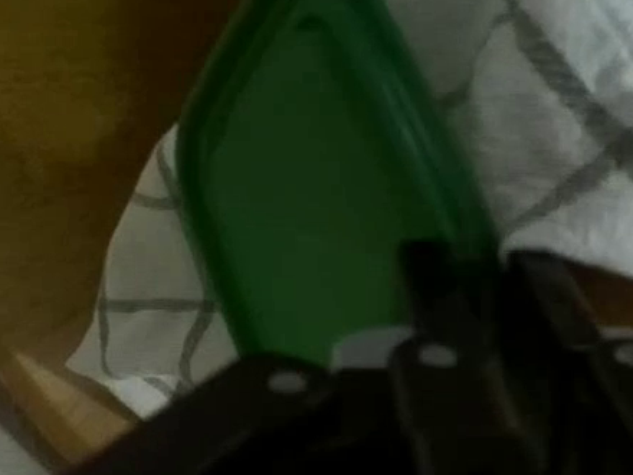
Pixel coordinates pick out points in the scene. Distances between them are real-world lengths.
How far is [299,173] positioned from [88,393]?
0.21m

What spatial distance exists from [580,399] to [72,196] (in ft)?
0.98

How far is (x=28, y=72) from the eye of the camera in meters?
0.38

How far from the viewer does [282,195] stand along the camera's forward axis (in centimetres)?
20.8

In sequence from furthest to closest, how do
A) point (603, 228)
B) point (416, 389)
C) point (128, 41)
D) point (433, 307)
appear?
point (128, 41), point (603, 228), point (433, 307), point (416, 389)

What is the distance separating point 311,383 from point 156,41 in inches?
11.38

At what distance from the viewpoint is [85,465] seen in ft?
0.34

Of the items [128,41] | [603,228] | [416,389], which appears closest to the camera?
[416,389]

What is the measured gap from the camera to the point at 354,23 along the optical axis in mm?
177

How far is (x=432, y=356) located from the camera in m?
0.13

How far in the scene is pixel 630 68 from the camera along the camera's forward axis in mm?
170

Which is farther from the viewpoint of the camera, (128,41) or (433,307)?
(128,41)

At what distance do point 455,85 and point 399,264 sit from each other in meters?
0.04

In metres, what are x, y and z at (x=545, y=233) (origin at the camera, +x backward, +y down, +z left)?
(-0.174, -0.001, -0.037)

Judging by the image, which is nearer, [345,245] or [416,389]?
[416,389]

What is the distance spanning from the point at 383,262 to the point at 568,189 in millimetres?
33

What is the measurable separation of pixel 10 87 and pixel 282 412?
0.954 feet

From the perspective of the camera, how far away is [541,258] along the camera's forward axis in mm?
160

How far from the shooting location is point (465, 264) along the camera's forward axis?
16.6 centimetres

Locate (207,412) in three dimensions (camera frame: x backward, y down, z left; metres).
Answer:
(-0.114, 0.019, 0.012)

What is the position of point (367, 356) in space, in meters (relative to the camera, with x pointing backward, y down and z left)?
(-0.139, 0.015, -0.007)

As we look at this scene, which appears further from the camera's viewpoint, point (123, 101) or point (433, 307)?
point (123, 101)

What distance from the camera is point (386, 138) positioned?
175 millimetres
